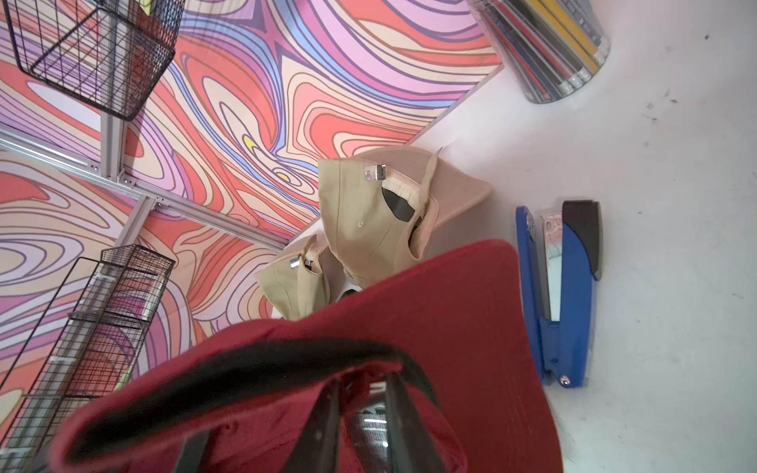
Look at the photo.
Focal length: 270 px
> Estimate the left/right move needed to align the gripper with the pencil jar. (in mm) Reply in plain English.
Something like 175mm right.
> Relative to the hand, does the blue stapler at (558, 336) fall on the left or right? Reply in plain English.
Right, that's it.
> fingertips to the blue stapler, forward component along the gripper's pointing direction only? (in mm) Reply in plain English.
About 98mm along the axis.
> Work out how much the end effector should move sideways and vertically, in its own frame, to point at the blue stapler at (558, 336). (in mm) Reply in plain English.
You'd move 156mm right and 77mm down.
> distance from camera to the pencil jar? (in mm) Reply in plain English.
258mm, roughly.
